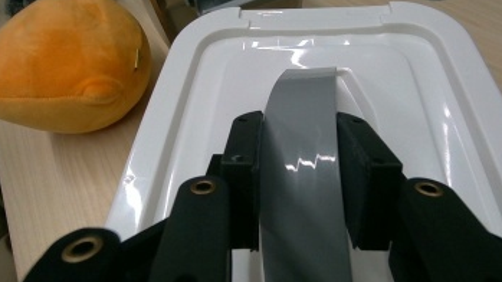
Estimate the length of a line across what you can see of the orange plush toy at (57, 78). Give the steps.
True span ≈ 13.0 cm
Edge pixels: (26, 125), (111, 0)
Apparent span = sqrt((111 - 26)^2 + (125 - 0)^2) = 151 px
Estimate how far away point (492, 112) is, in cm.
13.6
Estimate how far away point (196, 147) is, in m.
0.156
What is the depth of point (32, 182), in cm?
26.9
